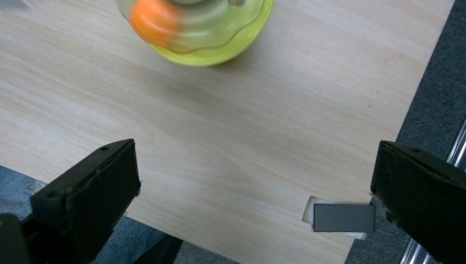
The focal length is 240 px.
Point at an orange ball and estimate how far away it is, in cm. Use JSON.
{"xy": [154, 19], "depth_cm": 12.2}
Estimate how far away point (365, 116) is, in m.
0.176
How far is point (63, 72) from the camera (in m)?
0.175
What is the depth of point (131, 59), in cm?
17.5
